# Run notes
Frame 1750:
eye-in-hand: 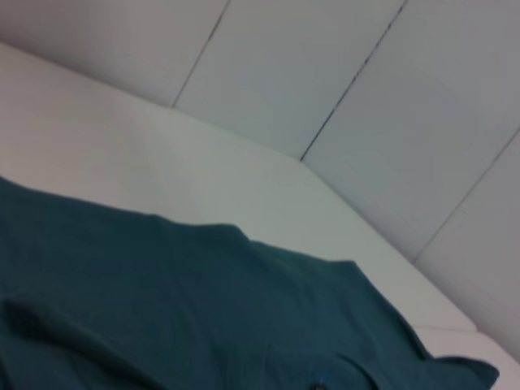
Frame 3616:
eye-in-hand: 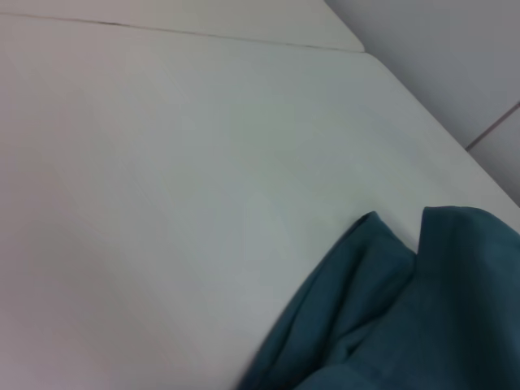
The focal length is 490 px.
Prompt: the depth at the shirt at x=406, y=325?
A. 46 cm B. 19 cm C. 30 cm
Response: C

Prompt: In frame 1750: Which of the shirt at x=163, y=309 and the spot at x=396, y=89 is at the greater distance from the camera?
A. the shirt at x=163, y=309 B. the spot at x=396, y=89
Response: B

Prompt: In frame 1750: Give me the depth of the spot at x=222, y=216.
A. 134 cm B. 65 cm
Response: B

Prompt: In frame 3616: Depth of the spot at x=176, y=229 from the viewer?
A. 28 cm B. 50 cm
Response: A

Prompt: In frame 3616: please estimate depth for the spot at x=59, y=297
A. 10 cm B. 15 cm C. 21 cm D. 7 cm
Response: C

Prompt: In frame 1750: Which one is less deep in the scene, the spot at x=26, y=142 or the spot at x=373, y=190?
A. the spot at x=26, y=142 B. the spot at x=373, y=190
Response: A

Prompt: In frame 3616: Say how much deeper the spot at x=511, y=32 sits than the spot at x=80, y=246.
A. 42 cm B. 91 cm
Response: A

